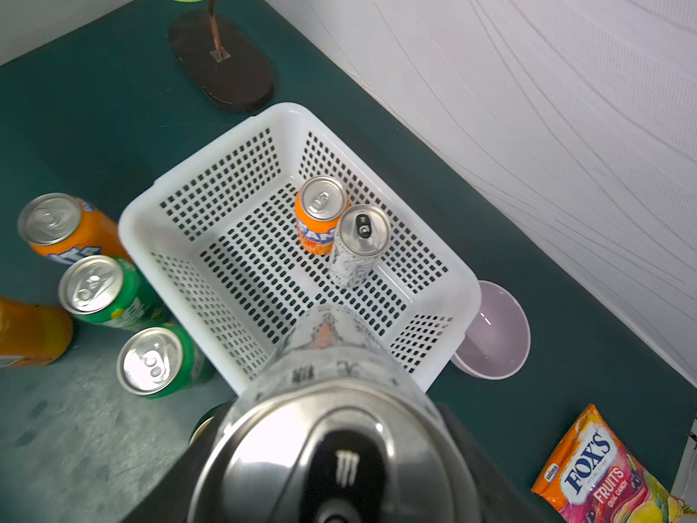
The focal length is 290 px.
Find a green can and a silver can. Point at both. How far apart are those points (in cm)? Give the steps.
Green can: pixel (104, 291), depth ≈ 28.6 cm
Silver can: pixel (363, 229), depth ≈ 29.7 cm
Gap in the image plane ≈ 26.0 cm
Depth gap = 29.7 − 28.6 = 1.1 cm
Straight-line distance = √(gap in the image plane² + depth gap²) = √(26.0² + 1.1²) = 26.0 cm
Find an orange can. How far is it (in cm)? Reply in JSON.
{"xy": [2, 338], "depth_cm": 28.1}
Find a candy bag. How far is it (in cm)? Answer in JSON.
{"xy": [595, 483], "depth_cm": 36.7}
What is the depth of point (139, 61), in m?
0.53
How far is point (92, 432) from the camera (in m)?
0.34
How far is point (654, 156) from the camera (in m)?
0.33
